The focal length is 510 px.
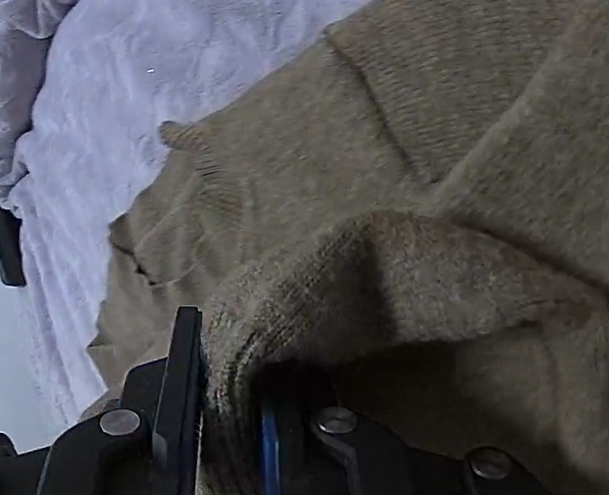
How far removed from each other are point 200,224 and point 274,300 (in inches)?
4.29

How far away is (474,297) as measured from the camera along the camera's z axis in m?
0.096

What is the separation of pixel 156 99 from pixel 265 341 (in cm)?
16.9

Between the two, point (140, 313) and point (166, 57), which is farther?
point (140, 313)

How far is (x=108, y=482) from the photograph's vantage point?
0.071 metres

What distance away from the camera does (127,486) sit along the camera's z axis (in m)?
0.073

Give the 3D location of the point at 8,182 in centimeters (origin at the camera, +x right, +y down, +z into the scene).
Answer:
(-40.0, -8.2, 60.6)

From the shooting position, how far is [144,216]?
25.0 centimetres

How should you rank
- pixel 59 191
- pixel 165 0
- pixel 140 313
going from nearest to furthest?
pixel 165 0 < pixel 140 313 < pixel 59 191

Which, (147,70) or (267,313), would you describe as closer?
(267,313)

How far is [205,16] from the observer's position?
7.15 inches

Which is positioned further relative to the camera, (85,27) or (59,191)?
(59,191)

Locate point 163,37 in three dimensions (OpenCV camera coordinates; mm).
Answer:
(-61, -93, 208)

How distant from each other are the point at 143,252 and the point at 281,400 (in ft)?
0.582

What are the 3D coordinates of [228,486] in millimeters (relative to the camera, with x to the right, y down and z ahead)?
(-14, 49, 96)

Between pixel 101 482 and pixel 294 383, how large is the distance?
0.044m

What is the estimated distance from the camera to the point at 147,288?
0.881 ft

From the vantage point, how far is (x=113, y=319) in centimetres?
33.8

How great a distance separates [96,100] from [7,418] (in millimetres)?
1580

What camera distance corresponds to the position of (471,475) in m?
0.076

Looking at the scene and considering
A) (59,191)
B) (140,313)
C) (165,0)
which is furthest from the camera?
(59,191)

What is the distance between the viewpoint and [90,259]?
1.333ft
